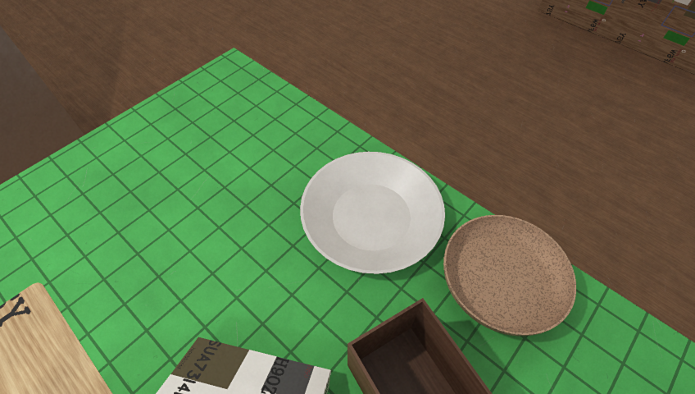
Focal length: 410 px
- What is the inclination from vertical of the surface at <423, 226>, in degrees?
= 58
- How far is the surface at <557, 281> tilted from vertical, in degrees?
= 41
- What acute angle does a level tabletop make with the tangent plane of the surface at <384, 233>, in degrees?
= 0
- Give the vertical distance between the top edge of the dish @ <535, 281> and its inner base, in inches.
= 0.8
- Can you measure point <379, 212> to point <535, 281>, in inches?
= 6.5
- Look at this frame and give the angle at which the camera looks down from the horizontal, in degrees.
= 55
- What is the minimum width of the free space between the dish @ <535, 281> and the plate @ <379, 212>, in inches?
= 0.4
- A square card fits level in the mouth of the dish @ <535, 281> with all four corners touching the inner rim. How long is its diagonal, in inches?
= 4.4
